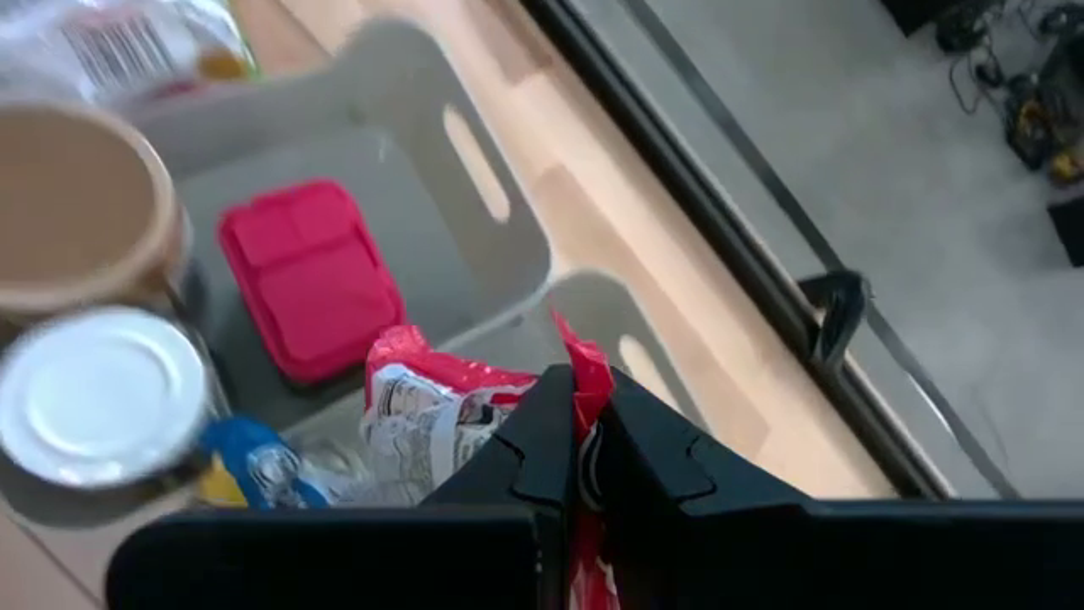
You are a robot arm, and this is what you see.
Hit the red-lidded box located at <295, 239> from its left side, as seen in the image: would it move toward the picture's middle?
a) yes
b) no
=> a
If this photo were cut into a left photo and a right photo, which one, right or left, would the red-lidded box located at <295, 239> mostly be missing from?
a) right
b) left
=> a
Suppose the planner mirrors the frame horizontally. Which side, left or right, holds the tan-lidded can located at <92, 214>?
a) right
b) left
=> a
